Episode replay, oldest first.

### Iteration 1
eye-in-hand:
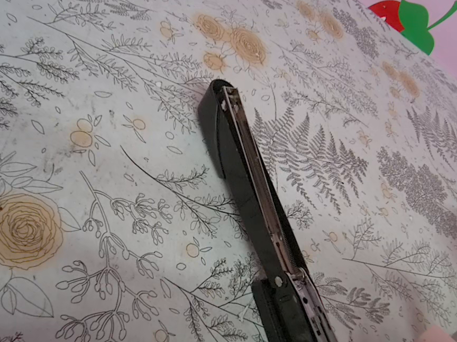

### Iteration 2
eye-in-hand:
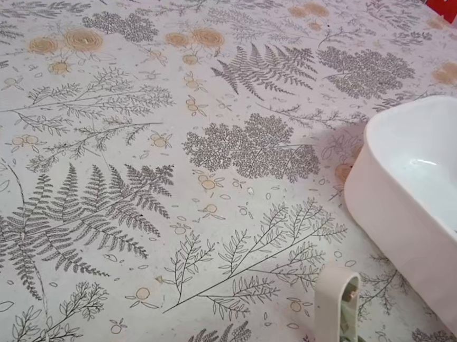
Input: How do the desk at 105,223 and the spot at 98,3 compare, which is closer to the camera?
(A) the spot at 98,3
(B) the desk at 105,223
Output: (B)
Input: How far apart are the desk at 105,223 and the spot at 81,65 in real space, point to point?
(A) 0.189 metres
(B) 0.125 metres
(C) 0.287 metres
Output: (A)
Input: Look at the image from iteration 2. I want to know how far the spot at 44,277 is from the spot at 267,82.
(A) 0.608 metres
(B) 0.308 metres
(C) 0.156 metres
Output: (B)
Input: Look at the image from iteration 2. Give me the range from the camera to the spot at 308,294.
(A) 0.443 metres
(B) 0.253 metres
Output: (B)
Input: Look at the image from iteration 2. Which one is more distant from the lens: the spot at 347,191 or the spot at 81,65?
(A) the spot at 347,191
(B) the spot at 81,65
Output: (B)
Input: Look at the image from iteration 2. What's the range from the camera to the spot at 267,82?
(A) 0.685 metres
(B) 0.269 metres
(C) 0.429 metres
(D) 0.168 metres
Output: (C)
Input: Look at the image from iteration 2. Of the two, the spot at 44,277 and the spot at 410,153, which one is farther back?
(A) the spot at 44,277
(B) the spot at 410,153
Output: (B)
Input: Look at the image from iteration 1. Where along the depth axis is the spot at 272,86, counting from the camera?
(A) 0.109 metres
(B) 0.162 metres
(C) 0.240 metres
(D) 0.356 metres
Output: (D)
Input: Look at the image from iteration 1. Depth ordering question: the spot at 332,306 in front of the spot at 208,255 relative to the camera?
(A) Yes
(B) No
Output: (B)
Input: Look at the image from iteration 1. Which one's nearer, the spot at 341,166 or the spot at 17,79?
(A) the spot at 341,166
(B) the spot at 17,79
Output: (B)
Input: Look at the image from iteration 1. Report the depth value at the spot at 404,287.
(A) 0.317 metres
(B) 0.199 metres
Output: (A)
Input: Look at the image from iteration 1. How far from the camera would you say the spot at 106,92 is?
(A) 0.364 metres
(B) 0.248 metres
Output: (B)
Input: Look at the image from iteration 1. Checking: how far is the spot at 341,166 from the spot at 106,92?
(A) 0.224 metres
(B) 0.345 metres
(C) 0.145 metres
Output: (A)
